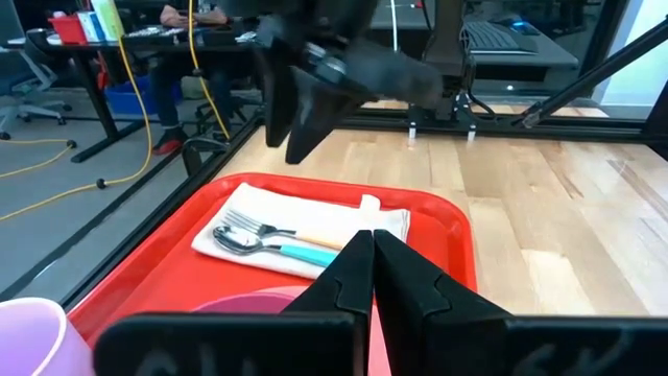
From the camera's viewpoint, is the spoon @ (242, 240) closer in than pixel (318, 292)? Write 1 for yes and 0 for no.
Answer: 0
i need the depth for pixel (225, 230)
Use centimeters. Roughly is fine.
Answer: It's about 39 centimeters away.
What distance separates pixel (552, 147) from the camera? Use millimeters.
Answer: Pixel (552, 147) sits about 575 millimeters away.
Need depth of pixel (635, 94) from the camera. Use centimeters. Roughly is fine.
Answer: The depth is 261 centimeters.
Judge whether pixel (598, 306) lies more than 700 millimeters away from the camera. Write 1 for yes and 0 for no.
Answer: 0
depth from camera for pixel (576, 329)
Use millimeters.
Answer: It's roughly 34 millimeters from the lens.
